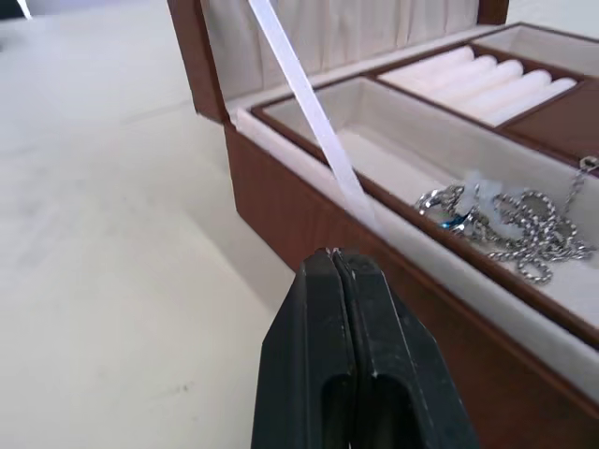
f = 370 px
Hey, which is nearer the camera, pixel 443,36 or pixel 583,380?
pixel 583,380
